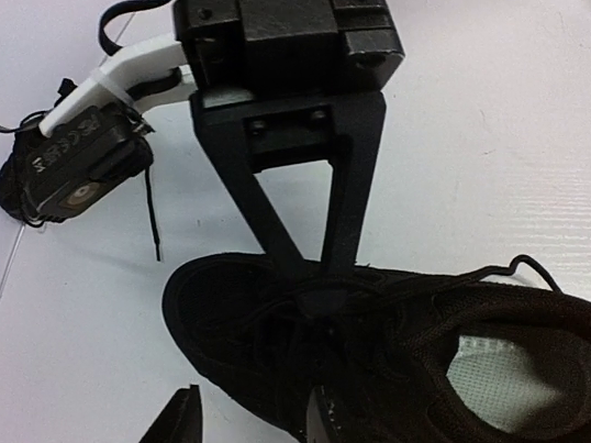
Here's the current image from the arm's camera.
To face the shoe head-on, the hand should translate 10.3 cm right and 4.6 cm down.
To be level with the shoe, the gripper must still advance 3.3 cm.
